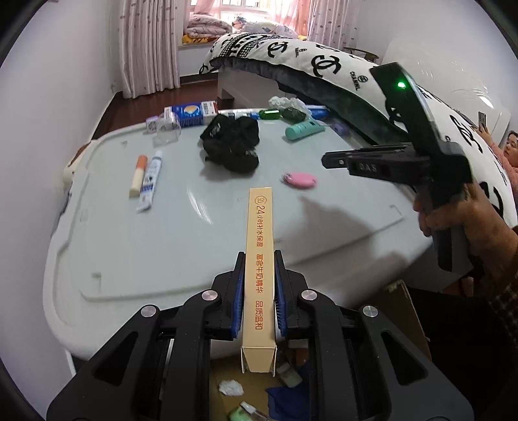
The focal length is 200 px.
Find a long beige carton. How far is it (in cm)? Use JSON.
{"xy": [259, 233], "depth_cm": 10.7}
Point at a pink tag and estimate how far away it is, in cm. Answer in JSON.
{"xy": [299, 179], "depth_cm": 29.5}
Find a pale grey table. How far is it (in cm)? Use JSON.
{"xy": [146, 253], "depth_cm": 19.7}
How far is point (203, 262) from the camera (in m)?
0.202
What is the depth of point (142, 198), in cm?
24.2
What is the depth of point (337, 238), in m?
0.241
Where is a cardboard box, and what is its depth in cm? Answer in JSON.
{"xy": [405, 311], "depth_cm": 23.1}
